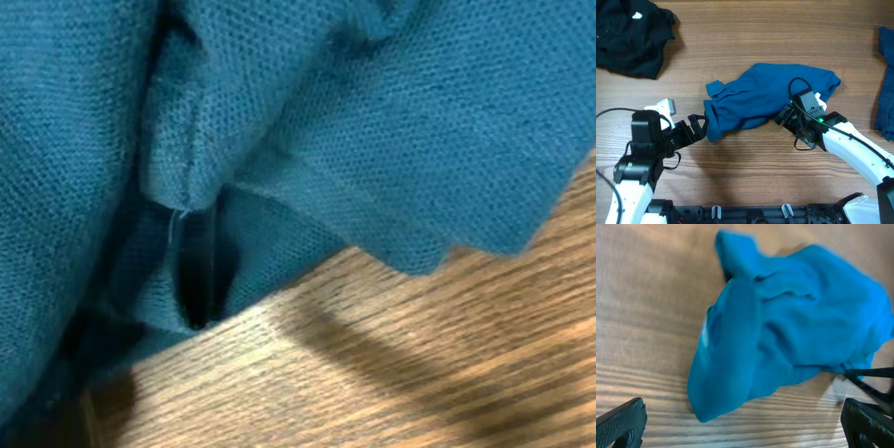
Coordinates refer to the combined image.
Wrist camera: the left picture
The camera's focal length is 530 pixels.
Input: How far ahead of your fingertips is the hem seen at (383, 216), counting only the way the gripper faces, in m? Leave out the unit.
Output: 0.011
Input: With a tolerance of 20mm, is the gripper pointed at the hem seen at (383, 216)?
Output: No
